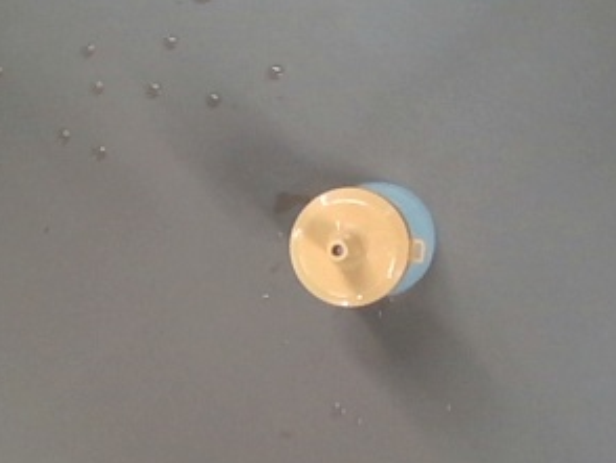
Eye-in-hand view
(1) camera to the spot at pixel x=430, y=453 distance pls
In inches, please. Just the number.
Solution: 20.3
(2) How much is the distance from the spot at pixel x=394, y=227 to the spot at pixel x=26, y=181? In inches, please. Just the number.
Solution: 12.2
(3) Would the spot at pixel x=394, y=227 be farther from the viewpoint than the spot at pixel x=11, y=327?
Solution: no
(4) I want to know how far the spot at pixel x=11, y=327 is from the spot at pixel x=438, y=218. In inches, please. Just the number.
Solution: 12.0
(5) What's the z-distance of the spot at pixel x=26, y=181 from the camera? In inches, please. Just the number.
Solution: 21.9
